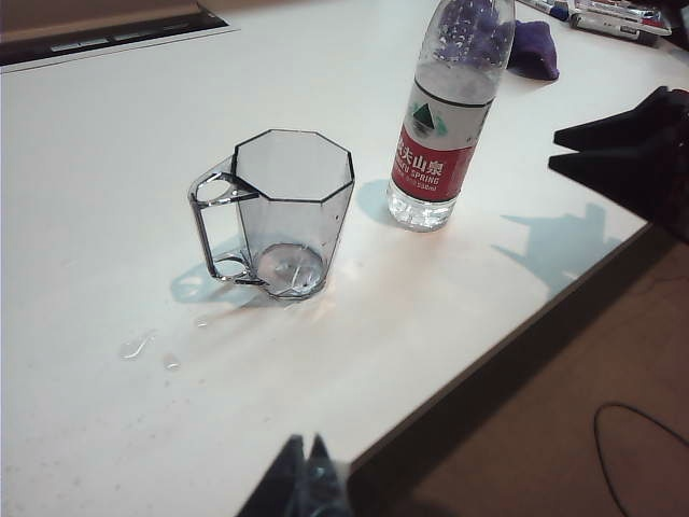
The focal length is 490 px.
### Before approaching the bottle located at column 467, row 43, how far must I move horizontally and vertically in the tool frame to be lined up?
8.1 cm right, 4.7 cm up

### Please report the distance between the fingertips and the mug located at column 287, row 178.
28.0 cm

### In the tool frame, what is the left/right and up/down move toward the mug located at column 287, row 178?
4.1 cm left, 4.1 cm down

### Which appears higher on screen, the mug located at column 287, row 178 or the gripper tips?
the mug located at column 287, row 178

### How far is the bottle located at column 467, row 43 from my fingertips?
30.3 cm

